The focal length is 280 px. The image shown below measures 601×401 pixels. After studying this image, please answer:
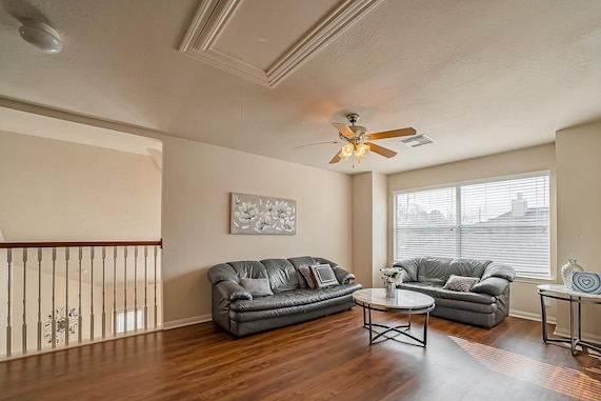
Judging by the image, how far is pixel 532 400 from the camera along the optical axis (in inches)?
82.7

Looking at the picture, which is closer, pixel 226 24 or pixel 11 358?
pixel 226 24

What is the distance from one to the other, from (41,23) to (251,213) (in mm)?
3279

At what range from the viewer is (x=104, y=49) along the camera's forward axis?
7.13 ft

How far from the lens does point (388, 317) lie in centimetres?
427

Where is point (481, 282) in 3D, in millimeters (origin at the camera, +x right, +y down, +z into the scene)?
(2598, 1183, 3933)

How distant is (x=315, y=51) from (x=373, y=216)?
4407 millimetres

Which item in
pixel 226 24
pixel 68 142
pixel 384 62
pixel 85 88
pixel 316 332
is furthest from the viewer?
pixel 68 142

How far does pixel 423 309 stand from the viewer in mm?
3080

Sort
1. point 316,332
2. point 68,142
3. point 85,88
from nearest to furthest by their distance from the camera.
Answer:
point 85,88 → point 316,332 → point 68,142

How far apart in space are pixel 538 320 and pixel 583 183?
6.86 feet

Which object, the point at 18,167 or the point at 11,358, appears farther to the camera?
the point at 18,167

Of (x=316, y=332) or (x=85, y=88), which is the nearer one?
(x=85, y=88)

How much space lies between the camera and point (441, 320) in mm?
4082

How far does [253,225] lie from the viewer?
4.75m

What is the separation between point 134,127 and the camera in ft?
12.3

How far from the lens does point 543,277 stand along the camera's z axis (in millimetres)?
4149

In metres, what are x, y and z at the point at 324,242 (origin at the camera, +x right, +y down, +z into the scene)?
(0.52, 0.90, 5.88)

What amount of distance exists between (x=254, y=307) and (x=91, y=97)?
9.51 feet

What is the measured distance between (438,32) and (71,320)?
6741 mm

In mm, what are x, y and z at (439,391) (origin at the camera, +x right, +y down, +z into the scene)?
(1150, 1579, 2242)

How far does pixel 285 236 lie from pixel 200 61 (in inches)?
137

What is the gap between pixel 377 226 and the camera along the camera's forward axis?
6078 mm
